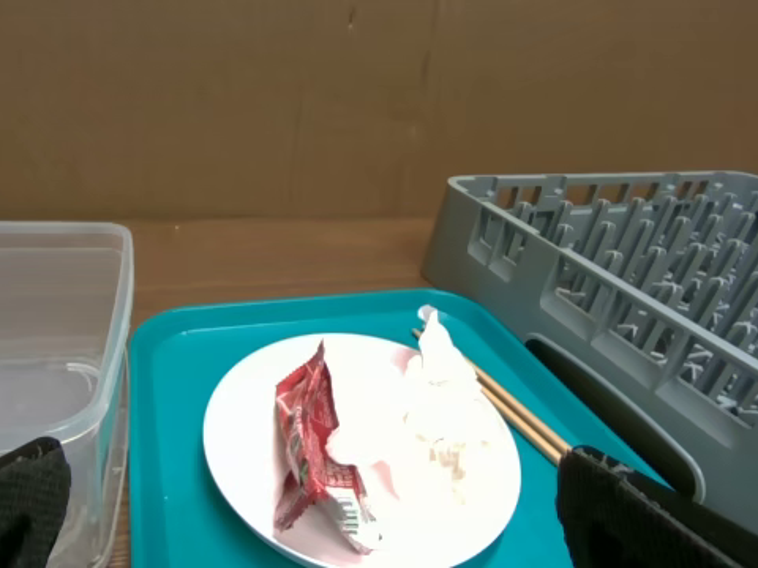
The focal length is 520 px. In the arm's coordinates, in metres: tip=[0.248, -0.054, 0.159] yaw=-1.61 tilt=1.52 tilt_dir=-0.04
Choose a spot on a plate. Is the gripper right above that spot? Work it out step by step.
Plate: pixel (245, 429)
Going straight down, the gripper lands: below the picture
Gap right in the picture ≈ -0.024 m
Gap up in the picture ≈ 0.164 m
Picture right, in the arm's axes = (cos(yaw), sin(yaw)) = (cos(-1.61), sin(-1.61)) = (-0.039, -0.999)
Picture up, in the arm's axes = (-sin(yaw), cos(yaw)) = (0.999, -0.039)
Move = gap right × picture right + gap up × picture up = -0.024 × (-0.039, -0.999) + 0.164 × (0.999, -0.039) = (0.165, 0.018) m
New position = tip + move = (0.248, -0.054) + (0.165, 0.018) = (0.413, -0.036) m
Length of the move = √(0.165² + 0.018²) = 0.166 m
Lined up (within 0.02 m)? 0.166 ≥ 0.02, so no
